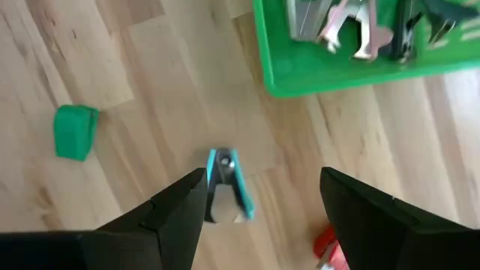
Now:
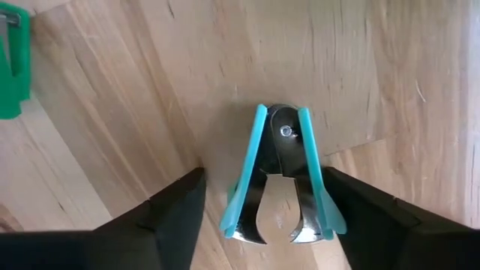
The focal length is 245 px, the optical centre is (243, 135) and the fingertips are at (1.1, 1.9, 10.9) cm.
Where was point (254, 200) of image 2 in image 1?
[210, 199]
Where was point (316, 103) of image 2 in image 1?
[241, 147]
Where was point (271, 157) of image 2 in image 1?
[218, 176]
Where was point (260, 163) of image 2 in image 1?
[213, 179]
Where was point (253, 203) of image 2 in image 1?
[209, 200]
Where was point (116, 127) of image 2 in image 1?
[135, 165]
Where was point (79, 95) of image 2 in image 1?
[117, 149]
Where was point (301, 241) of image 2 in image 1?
[237, 222]
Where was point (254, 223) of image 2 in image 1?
[209, 211]
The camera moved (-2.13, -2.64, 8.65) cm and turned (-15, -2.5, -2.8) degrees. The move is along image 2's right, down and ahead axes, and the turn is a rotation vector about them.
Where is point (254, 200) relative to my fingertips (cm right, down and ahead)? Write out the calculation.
Same point in image 1: (210, 199)
Lens distortion: small
With the camera's turn undone = (210, 199) rotated by (15, 2.5, 2.8) degrees = (220, 132)
Disparity in y = 132 - 200 = -68 px
Pixels from centre = 132 - 135 = -3 px
Depth = (focal length * move down - pixels from centre * move ahead) / disparity = (245 * (-2.64) - (-3) * 8.65) / (-68) = (-646.8 - (-25.95)) / (-68) = -620.85 / (-68) = 9.1 cm
Right of the camera = (x - centre x) * depth / focal length = (254 - 243) * 9.1 / 245 = 0.4 cm
Down from the camera = (y - centre y) * depth / focal length = (200 - 135) * 9.1 / 245 = 2.4 cm
Offset = (right, down, depth) - fingertips = (0.4, 2.4, 9.1) - (1.1, 1.9, 10.9) = (-0.7, 0.5, -1.8) cm
If I closed now, would that point be between the fingertips? yes
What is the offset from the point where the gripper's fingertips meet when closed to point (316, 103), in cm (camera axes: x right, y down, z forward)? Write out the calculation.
Same point in image 1: (241, 147)
Lens distortion: small
With the camera's turn undone = (241, 147) rotated by (15, 2.5, 2.8) degrees = (253, 82)
Disparity in x = 253 - 316 = -63 px
Pixels from centre = 253 - 243 = 10 px
Depth = (focal length * move right - pixels from centre * move ahead) / disparity = (245 * (-2.13) - 10 * 8.65) / (-63) = (-521.85 - 86.5) / (-63) = -608.35 / (-63) = 9.7 cm
Right of the camera = (x - centre x) * depth / focal length = (316 - 243) * 9.7 / 245 = 2.9 cm
Down from the camera = (y - centre y) * depth / focal length = (103 - 135) * 9.7 / 245 = -1.3 cm
Offset = (right, down, depth) - fingertips = (2.9, -1.3, 9.7) - (1.1, 1.9, 10.9) = (1.8, -3.2, -1.2) cm
If I closed now, would that point be between the fingertips? no
